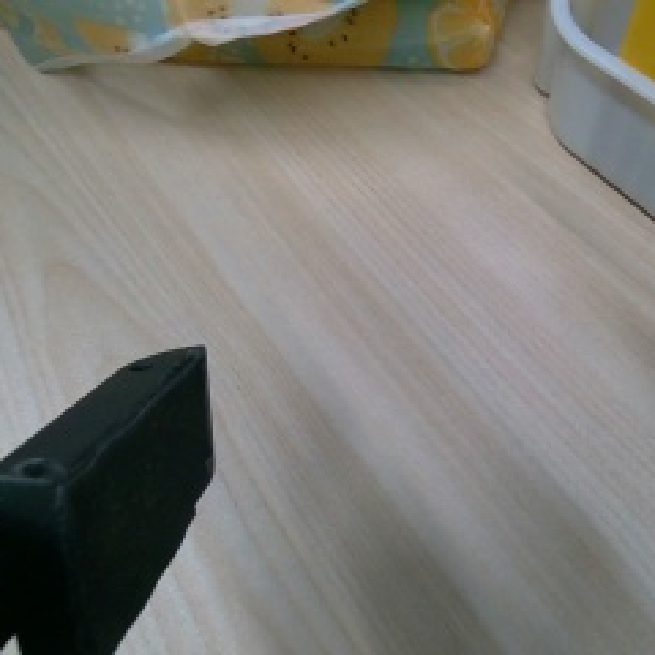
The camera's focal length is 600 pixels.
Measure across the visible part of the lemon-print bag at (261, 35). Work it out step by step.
Physical size ≈ 14.8 cm
Edges: (12, 35), (495, 35)
Size in pixels = 495 - 12 = 483 px
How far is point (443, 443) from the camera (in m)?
0.138
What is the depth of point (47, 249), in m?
0.169
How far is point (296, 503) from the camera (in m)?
0.133
